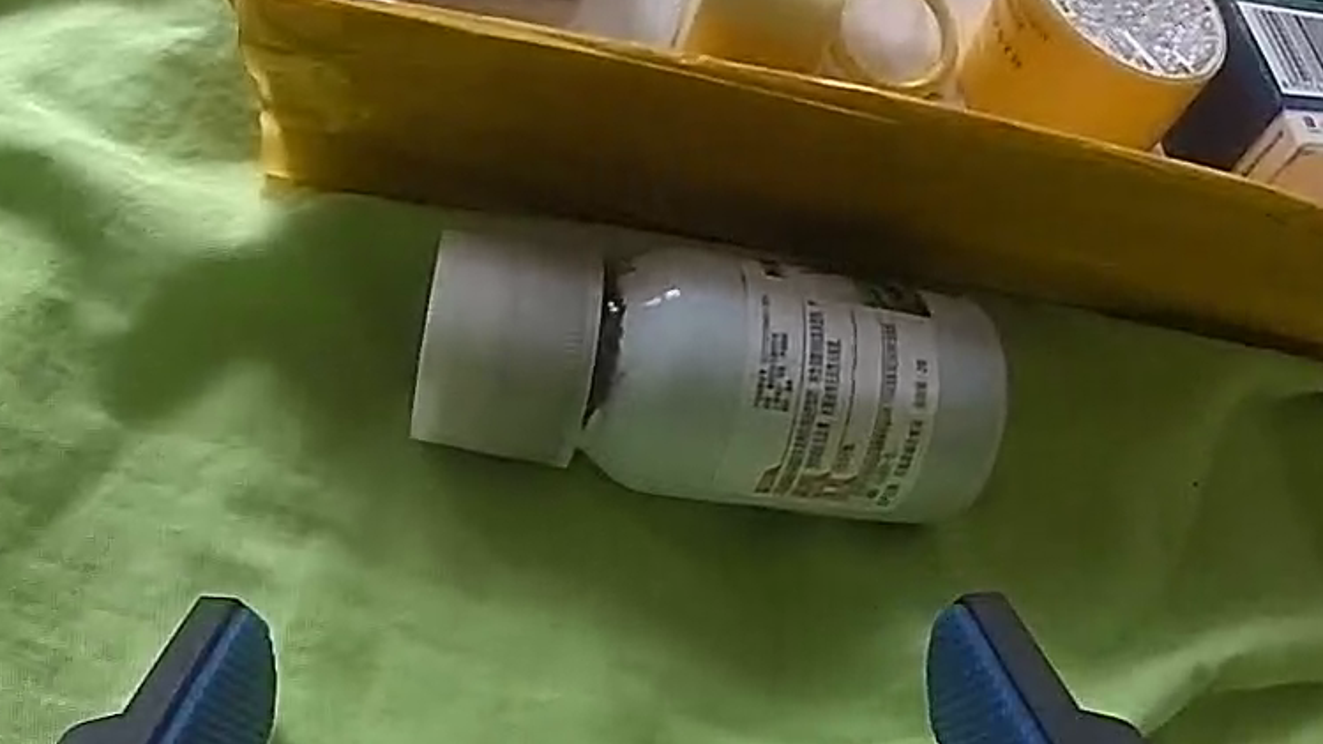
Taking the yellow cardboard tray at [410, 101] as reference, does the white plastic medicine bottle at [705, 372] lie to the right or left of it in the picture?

right

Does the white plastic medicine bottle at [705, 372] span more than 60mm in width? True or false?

False.

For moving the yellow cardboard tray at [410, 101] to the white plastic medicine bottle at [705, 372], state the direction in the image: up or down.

down

